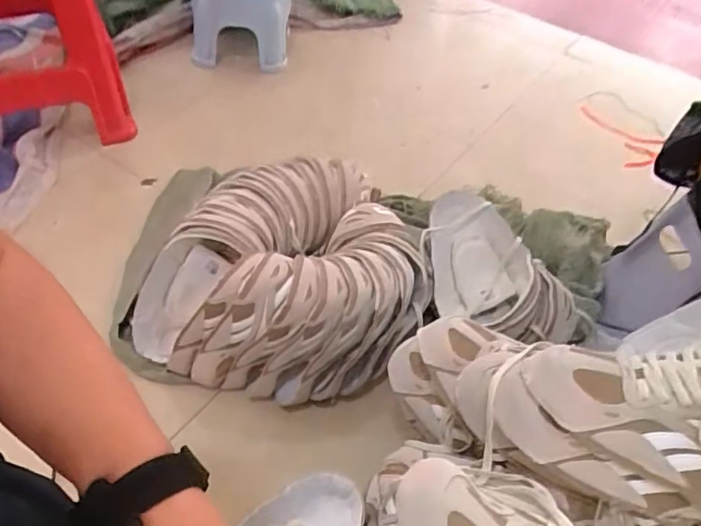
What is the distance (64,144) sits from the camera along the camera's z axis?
3.631ft

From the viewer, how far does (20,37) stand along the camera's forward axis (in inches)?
49.26

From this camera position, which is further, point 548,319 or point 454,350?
point 548,319

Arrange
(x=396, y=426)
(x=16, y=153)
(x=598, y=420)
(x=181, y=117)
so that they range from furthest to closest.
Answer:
1. (x=181, y=117)
2. (x=16, y=153)
3. (x=396, y=426)
4. (x=598, y=420)

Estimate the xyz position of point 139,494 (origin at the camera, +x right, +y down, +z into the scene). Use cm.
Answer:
(-14.3, 15.7, 35.4)

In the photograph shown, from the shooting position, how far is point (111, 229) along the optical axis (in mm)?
1105

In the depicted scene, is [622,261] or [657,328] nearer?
[657,328]

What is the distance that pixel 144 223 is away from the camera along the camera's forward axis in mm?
1089

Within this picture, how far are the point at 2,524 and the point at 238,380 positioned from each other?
527 mm

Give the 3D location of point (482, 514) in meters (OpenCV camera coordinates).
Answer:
(0.097, 0.189, 0.418)

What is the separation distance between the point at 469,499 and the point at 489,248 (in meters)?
0.587

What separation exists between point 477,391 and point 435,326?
13.3cm

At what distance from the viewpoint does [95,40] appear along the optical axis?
3.285 feet

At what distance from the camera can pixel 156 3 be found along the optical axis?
1.281 metres

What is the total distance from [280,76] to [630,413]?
3.766ft

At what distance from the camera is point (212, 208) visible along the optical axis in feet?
2.763

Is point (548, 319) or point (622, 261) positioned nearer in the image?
point (548, 319)

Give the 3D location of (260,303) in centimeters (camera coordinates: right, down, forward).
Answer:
(-12.4, 5.7, 76.2)

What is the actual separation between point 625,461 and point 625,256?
2.126 feet

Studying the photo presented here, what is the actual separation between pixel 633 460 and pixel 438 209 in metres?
0.585

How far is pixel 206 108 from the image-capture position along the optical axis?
4.857 feet

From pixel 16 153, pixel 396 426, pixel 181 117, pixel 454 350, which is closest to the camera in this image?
pixel 454 350

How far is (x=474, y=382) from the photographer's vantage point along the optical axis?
0.568 meters
